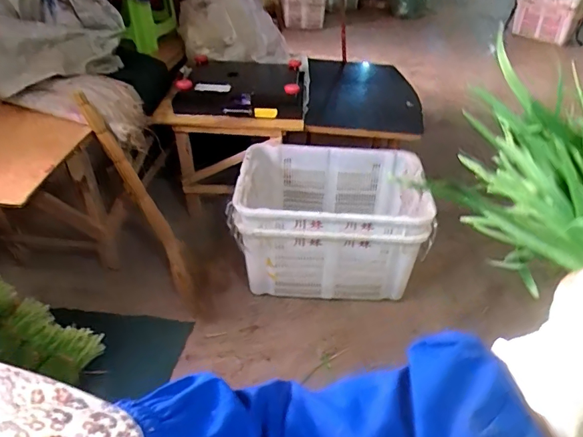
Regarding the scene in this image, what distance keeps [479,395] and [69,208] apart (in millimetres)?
1811

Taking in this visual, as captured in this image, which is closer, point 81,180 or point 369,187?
point 81,180

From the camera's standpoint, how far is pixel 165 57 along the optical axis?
230.2cm

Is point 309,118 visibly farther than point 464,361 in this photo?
Yes

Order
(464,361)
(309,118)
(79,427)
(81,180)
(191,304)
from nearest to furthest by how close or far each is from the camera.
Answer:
(79,427)
(464,361)
(81,180)
(191,304)
(309,118)

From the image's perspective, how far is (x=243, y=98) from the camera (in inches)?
73.22

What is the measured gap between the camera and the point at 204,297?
188.9 cm

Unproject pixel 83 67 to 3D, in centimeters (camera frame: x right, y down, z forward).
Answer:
(-76.1, -55.6, 175.0)

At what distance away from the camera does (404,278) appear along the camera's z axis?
1.762m

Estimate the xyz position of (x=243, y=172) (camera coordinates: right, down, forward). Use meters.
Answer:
(-0.179, -0.177, 1.765)

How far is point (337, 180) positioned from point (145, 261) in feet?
2.915

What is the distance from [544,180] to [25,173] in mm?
1342

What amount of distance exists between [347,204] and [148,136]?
89.5cm

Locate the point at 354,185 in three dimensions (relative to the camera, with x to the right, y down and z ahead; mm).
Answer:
(278, -146, 2005)

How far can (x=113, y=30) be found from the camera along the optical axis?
1.762 metres

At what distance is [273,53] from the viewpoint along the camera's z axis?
226.1 cm

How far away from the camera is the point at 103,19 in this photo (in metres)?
1.656

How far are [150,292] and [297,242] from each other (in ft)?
2.360

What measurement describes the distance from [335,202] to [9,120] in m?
1.221

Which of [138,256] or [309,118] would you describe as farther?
[309,118]

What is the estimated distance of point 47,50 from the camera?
1730mm

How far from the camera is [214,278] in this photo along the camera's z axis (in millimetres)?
1842

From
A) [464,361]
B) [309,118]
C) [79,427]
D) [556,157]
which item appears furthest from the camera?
[309,118]
